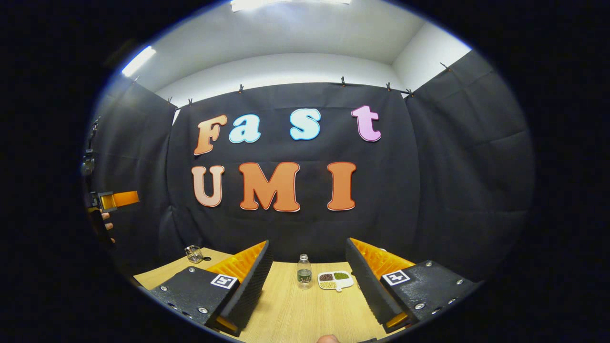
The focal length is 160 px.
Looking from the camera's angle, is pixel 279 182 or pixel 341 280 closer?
pixel 341 280

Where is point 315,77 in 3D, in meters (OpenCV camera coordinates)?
(0.083, -0.983, 1.097)

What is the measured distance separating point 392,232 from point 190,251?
121.0cm

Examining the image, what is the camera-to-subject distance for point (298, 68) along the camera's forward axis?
3.644 ft

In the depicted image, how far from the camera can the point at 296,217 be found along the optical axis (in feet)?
2.768

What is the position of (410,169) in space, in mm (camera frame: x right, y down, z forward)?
(690, -41, 835)

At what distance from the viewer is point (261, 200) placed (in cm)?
83.3

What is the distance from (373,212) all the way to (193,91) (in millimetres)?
2173

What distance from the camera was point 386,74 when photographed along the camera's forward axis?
1.170 meters

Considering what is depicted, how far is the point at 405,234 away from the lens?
0.765 meters

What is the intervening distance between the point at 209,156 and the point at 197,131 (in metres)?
0.298

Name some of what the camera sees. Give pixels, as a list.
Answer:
- wooden table [295, 314]
- wire basket [194, 254]
- water bottle [303, 271]

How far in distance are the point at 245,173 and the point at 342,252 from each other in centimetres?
80.5

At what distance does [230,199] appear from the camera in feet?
2.744

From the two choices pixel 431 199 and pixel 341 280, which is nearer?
pixel 341 280

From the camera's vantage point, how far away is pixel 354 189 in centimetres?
85.8

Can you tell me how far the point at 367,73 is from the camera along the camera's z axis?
1.137m

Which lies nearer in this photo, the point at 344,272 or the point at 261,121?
the point at 344,272
